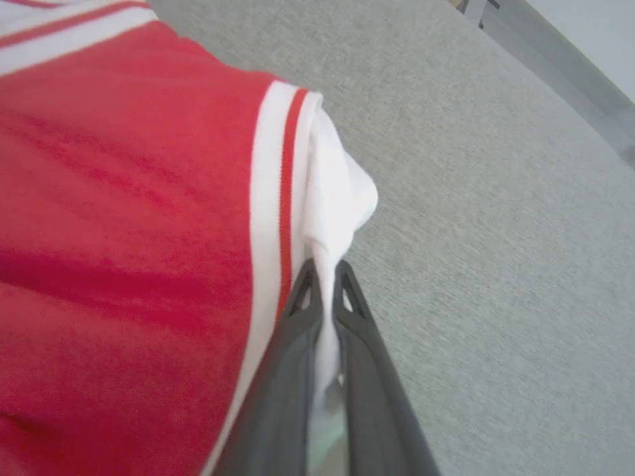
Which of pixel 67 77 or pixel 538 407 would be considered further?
pixel 538 407

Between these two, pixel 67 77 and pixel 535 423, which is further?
pixel 535 423

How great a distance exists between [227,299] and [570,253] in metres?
0.215

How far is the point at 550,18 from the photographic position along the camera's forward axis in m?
0.725

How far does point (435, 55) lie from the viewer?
0.197 meters

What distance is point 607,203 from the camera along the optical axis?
23.8 cm

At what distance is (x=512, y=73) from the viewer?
0.224 metres

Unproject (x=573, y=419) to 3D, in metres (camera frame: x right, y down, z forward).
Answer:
(0.150, 0.107, 0.187)

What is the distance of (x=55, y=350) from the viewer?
10.3 centimetres

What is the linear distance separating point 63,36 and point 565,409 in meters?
0.302

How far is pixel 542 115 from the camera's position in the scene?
0.227 m

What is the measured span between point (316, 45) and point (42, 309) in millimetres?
163

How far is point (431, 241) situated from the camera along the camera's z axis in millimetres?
168

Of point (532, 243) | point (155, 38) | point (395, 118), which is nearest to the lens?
point (155, 38)

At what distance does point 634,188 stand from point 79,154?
373 mm

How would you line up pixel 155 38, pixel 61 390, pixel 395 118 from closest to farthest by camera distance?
pixel 61 390
pixel 155 38
pixel 395 118

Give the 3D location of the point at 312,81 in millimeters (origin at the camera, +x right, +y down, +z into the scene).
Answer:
(-2, -76, 158)

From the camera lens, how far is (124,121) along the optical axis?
4.46 inches

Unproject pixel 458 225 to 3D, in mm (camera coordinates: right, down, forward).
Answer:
(76, -7, 176)

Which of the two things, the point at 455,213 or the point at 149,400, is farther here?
the point at 455,213

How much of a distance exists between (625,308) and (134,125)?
0.316 m

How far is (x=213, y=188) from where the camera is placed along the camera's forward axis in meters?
0.121
